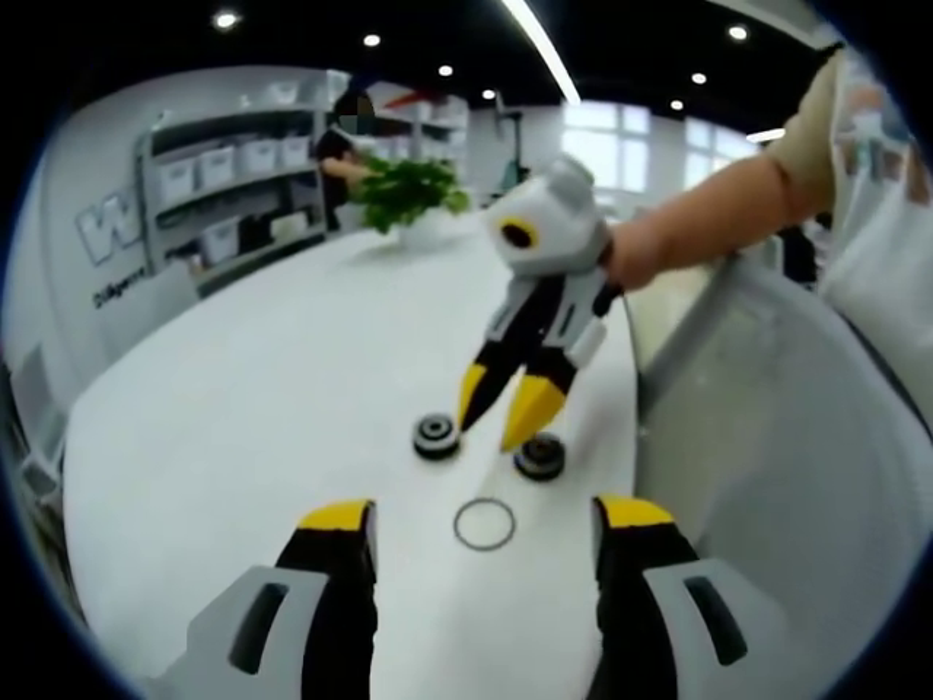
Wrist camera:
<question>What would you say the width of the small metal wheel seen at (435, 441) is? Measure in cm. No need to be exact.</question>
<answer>For the small metal wheel seen at (435, 441), the width is 4 centimeters.</answer>
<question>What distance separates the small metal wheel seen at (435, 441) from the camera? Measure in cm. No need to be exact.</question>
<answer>In camera coordinates, the small metal wheel seen at (435, 441) has a depth of 25 centimeters.</answer>
